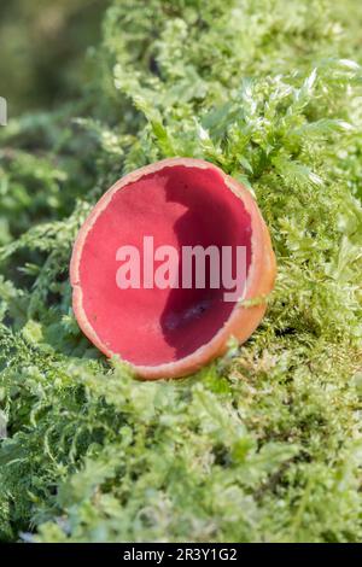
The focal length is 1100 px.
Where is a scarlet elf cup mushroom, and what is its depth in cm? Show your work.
Location: (155, 264)
Edges: (126, 361), (220, 170)
Apparent span = √((220 − 126)² + (361 − 170)²) = 213 px
Physical span ≈ 3.8 cm
Depth = focal length × physical span / apparent span = 1100 × 3.8 / 213 = 19.6 cm
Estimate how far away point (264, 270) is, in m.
0.18
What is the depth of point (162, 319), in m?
0.20
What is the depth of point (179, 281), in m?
0.20
